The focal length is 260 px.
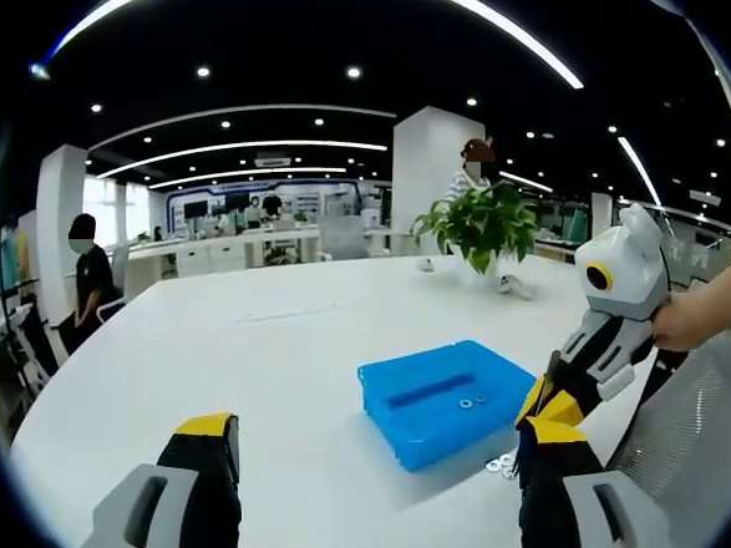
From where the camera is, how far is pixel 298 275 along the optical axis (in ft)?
2.997

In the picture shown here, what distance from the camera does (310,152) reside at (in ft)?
15.379

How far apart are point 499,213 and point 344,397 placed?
0.621 m

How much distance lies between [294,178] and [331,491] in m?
5.293

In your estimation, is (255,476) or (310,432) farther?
(310,432)

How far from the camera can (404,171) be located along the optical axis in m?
3.353

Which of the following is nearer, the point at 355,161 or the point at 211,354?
the point at 211,354

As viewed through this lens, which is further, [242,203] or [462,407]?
[242,203]

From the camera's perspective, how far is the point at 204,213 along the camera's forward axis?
4342mm

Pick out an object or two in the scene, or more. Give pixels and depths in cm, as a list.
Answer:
- container (448,399): 27.9 cm
- potted plant (487,226): 65.9 cm

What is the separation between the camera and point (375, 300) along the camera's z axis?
0.651 m

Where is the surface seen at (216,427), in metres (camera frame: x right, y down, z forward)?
(-0.061, 0.059, 0.078)

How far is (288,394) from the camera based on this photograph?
0.972 ft

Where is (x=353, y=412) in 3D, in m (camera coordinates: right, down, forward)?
(-0.016, 0.156, 0.267)

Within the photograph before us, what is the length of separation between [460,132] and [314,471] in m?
3.521

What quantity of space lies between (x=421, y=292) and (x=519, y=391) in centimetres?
51.7

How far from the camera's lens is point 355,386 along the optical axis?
1.037 ft

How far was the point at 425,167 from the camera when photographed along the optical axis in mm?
2927
